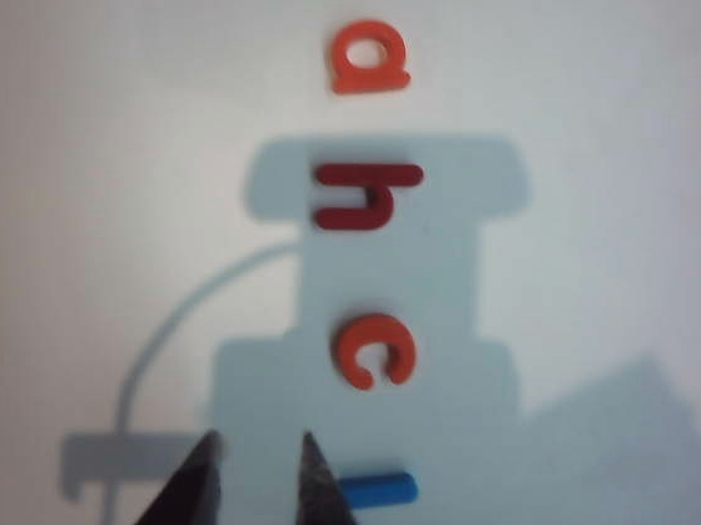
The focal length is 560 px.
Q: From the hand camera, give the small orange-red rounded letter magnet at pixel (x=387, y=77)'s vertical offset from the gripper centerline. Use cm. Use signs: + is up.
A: +3.0
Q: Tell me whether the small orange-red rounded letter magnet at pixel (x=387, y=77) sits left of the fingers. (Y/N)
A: N
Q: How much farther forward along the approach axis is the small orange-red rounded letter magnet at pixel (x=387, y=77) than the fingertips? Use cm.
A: 10.8
